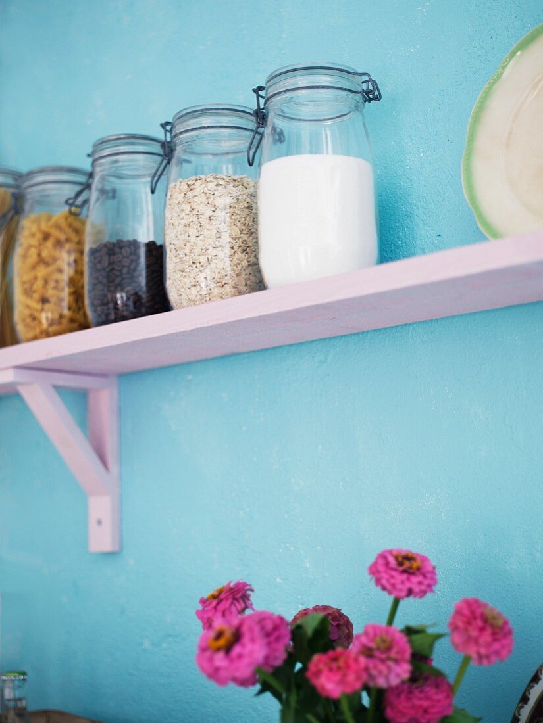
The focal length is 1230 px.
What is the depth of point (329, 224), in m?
1.185
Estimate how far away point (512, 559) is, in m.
1.196
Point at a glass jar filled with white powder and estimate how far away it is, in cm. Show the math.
Location: (315, 173)
Edge pixels: (315, 64), (315, 277)
Size in pixels = 277 - 64 = 213 px
True size ≈ 20.9 cm
Distance from the camera = focal length × true size / size in pixels = 1230 × 20.9 / 213 = 120.7 cm
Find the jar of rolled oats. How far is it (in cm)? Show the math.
Location: (209, 206)
Edge pixels: (209, 105), (209, 300)
Size in pixels = 300 - 105 = 195 px
True size ≈ 20.2 cm
Distance from the camera = focal length × true size / size in pixels = 1230 × 20.2 / 195 = 127.4 cm
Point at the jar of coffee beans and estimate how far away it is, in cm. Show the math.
Location: (124, 231)
Edge pixels: (122, 319), (127, 135)
Size in pixels = √((127 - 122)² + (319 - 135)²) = 184 px
True size ≈ 20.5 cm
Distance from the camera = focal length × true size / size in pixels = 1230 × 20.5 / 184 = 137.0 cm
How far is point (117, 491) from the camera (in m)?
1.520
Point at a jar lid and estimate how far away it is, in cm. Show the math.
Location: (212, 118)
Edge pixels: (172, 121), (253, 116)
Size in pixels = √((253 - 172)² + (121 - 116)²) = 81 px
True size ≈ 8.8 cm
Distance from the camera = focal length × true size / size in pixels = 1230 × 8.8 / 81 = 133.6 cm
